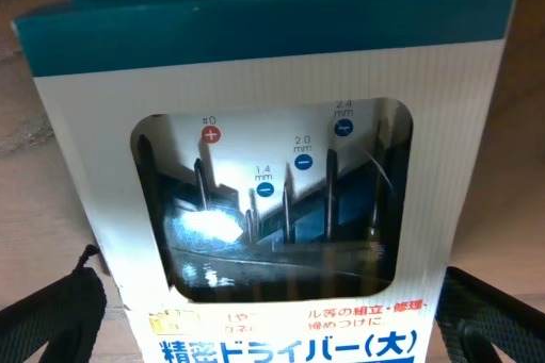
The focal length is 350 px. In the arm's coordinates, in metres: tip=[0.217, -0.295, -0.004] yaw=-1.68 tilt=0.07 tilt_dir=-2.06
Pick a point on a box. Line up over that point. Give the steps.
Box: pixel (293, 281)
Where the gripper would land: (264, 296)
Offset right in the image ~ 0.005 m
Offset up in the image ~ 0.016 m
Image right, in the arm's axes = (cos(yaw), sin(yaw)) = (cos(-1.68), sin(-1.68)) = (-0.109, -0.994)
Image up, in the arm's axes = (-sin(yaw), cos(yaw)) = (0.994, -0.109)
Move = offset right * image right + offset up * image up = 0.005 * (-0.109, -0.994) + 0.016 * (0.994, -0.109) = (0.015, -0.007) m
Goal = tip + move = (0.217, -0.295) + (0.015, -0.007) = (0.232, -0.302) m
Length of the move = sqrt(0.015**2 + (-0.007)**2) = 0.017 m
Lined up already (within 0.02 m)? 0.017 < 0.02, so yes
